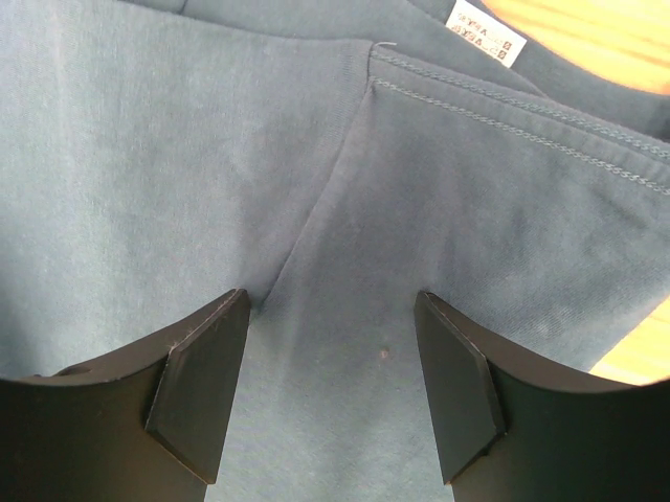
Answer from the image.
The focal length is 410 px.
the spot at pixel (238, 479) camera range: 0.178 m.
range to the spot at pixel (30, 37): 0.155 m.
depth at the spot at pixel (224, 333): 0.119 m.
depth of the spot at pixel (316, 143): 0.146 m.
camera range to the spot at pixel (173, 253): 0.162 m.
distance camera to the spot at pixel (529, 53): 0.130 m.
